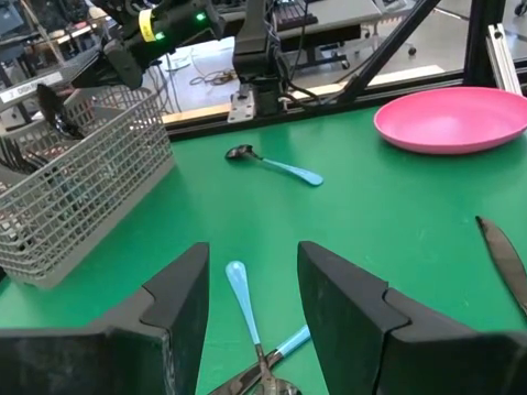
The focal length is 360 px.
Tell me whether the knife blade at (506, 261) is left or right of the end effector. Right
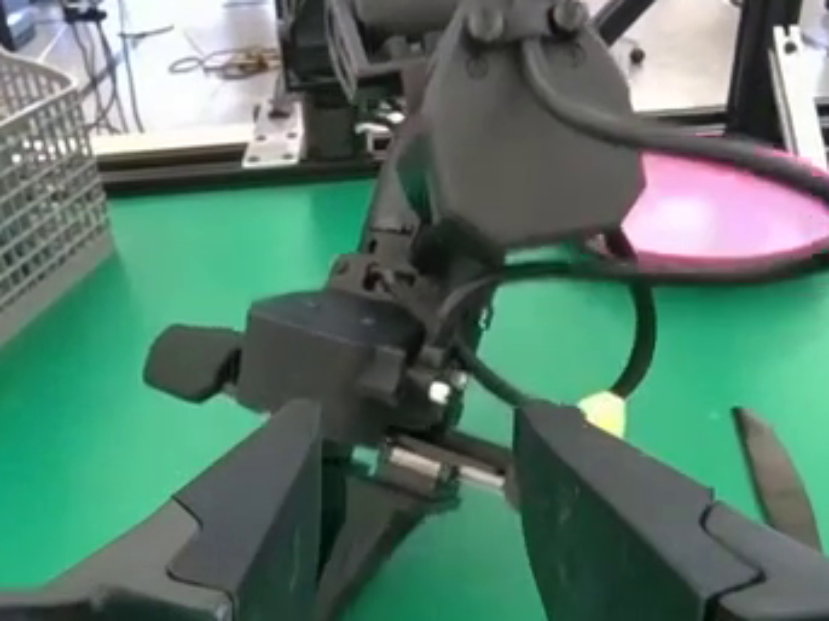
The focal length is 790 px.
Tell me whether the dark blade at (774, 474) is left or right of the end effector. Right
